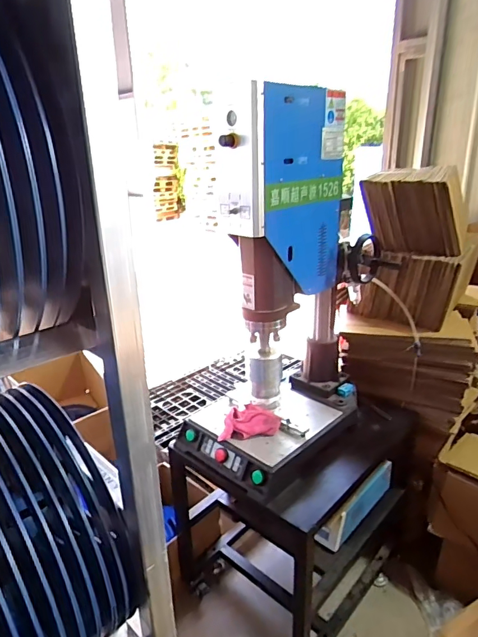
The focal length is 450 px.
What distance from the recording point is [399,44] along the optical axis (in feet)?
7.798

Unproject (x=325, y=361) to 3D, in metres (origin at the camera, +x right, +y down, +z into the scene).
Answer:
(0.293, 0.147, 1.511)

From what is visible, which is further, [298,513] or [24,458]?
[298,513]

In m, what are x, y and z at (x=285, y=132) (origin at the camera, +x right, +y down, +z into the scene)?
(0.113, -0.447, 1.076)

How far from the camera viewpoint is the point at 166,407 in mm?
2433

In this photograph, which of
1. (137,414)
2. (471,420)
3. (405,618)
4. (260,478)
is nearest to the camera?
(137,414)

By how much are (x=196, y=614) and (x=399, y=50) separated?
2.778 m

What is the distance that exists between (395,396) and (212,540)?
2.841 feet

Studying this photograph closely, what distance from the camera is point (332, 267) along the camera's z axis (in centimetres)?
131.0

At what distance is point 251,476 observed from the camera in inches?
47.67

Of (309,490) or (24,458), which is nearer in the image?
(24,458)

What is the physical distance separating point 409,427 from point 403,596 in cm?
64.6

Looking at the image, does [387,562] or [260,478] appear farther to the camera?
[387,562]

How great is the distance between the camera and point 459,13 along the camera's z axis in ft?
6.402

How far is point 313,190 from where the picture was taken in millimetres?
1201

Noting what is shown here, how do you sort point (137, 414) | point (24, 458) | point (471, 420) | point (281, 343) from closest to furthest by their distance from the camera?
point (137, 414), point (24, 458), point (471, 420), point (281, 343)

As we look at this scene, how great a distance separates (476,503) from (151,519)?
127.3 cm

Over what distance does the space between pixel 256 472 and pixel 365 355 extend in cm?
55.1

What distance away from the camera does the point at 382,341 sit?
1.430 meters

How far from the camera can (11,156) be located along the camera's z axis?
0.426m

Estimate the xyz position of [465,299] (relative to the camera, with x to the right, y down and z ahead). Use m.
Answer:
(0.867, -0.074, 1.710)

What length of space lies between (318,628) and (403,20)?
2732 mm

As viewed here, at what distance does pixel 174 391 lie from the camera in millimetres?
2547
